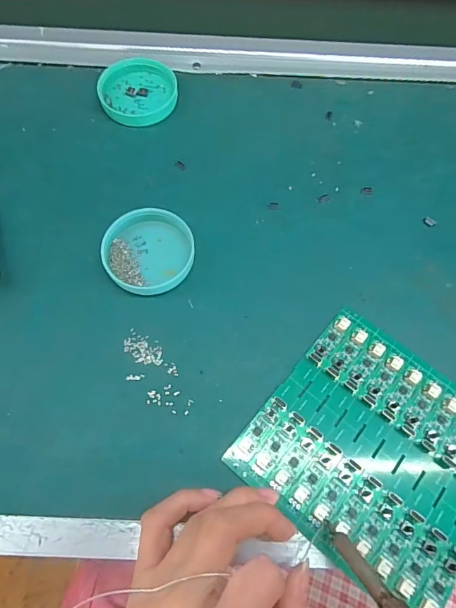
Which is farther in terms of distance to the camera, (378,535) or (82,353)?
(82,353)

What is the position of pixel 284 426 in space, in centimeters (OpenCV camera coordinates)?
(3.5, 7.7, 26.1)

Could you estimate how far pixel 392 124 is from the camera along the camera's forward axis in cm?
36.4

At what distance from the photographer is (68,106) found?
364mm

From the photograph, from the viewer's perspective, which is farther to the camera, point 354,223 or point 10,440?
point 354,223

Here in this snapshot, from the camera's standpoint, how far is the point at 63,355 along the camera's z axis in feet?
0.913

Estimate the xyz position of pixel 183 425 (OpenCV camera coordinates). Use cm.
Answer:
(-2.8, 7.7, 26.3)

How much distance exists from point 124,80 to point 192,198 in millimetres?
138

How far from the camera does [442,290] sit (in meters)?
0.303

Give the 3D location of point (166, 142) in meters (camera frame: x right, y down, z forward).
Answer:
(-0.052, -0.137, 0.351)

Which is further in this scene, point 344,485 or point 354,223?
point 354,223

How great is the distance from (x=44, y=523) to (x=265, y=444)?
0.136 m

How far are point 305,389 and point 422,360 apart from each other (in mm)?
84

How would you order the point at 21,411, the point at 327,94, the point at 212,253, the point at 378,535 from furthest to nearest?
the point at 327,94 > the point at 212,253 > the point at 21,411 > the point at 378,535

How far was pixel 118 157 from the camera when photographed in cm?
34.4

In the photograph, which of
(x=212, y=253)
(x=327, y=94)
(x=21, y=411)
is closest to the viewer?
(x=21, y=411)

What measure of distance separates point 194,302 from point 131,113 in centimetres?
19.0

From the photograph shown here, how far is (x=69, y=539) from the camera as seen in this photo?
23.7 centimetres

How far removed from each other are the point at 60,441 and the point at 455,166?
0.368m

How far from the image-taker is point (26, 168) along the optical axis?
13.35 inches

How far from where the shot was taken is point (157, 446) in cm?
25.8

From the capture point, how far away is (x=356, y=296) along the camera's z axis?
301mm

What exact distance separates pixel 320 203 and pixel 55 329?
8.64 inches
